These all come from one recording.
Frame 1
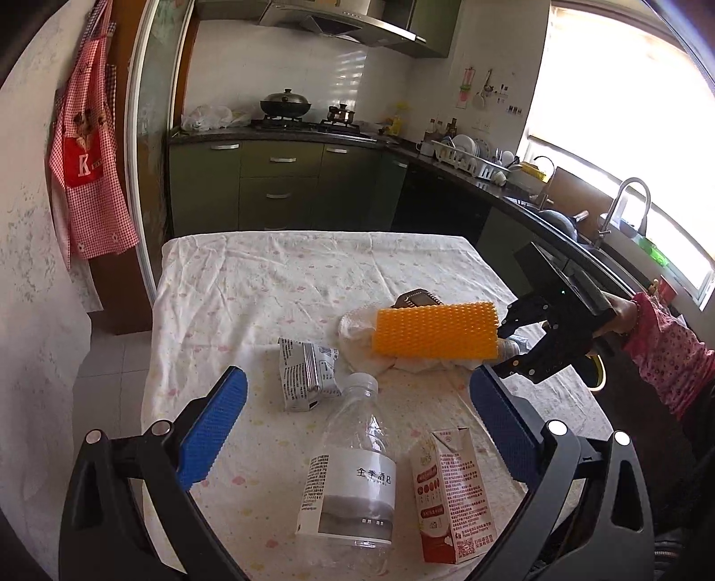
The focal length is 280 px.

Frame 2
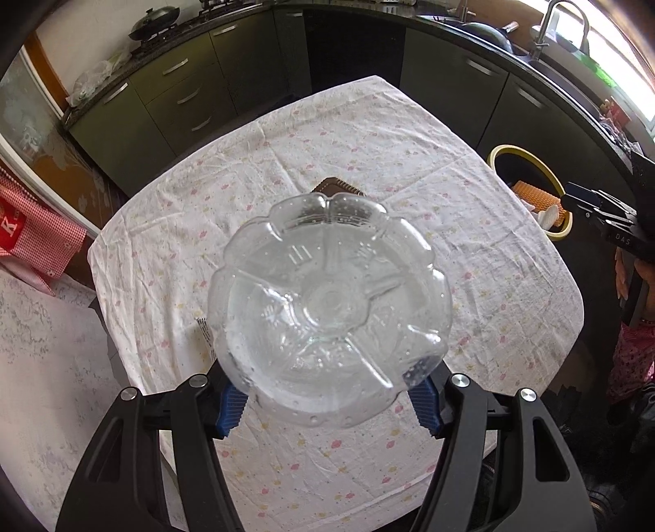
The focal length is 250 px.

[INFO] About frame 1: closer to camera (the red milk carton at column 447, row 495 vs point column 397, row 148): The red milk carton at column 447, row 495
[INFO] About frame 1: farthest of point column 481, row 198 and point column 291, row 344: Point column 481, row 198
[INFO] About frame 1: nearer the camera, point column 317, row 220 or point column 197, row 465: Point column 197, row 465
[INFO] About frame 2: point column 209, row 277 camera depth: 272 millimetres
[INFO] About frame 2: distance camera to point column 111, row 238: 282 millimetres
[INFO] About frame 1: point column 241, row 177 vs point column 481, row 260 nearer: Point column 481, row 260
